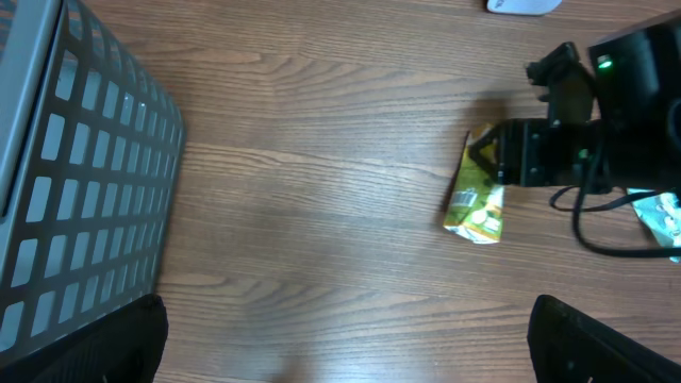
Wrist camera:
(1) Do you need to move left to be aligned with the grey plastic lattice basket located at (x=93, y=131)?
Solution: Yes
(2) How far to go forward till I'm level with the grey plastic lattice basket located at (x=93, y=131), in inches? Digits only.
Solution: 6.0
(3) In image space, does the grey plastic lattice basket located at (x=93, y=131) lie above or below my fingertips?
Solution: Above
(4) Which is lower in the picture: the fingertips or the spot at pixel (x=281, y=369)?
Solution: The spot at pixel (x=281, y=369)
